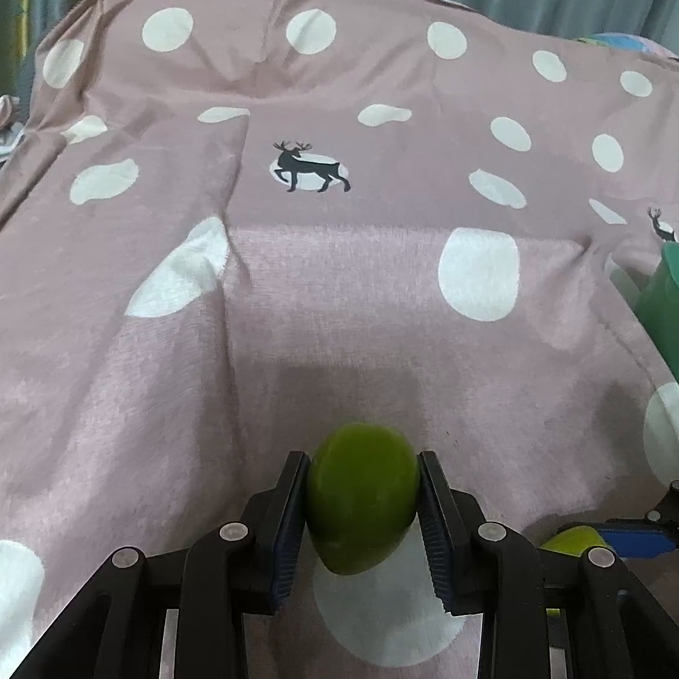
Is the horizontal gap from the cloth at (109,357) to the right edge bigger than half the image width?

yes

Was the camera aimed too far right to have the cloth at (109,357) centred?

yes

